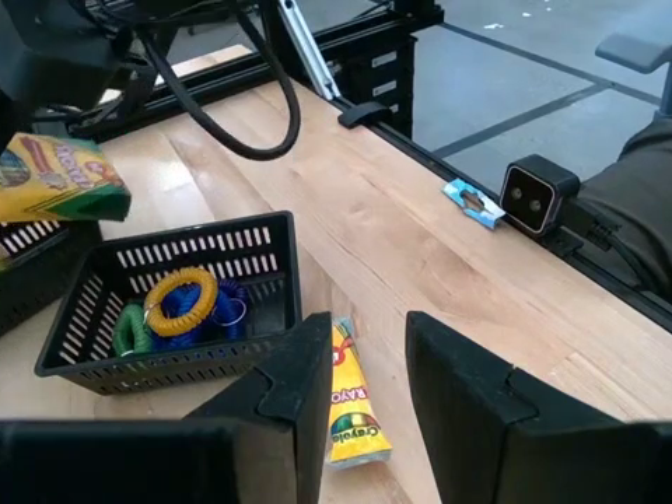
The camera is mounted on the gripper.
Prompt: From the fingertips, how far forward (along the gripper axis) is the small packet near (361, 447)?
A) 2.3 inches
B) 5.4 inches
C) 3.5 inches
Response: C

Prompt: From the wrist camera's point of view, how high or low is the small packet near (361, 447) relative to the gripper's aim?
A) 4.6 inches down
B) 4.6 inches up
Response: A

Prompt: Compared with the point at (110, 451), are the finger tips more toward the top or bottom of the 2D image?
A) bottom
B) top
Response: B

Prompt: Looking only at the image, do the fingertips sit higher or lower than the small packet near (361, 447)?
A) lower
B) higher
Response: B

